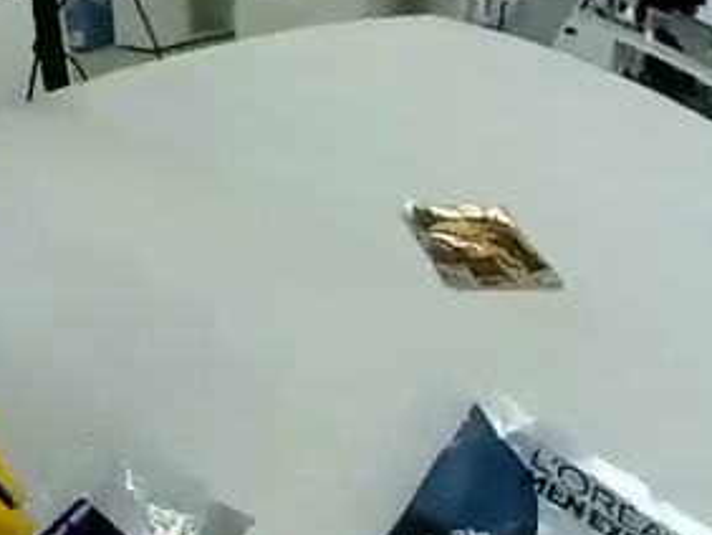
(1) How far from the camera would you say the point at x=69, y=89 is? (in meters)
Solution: 0.406 meters
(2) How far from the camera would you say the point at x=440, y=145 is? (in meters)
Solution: 0.367 meters
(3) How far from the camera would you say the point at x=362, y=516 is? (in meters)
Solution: 0.134 meters
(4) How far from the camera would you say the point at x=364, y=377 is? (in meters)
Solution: 0.178 meters
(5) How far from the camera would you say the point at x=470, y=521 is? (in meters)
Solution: 0.134 meters
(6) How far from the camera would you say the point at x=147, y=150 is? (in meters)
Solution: 0.305 meters
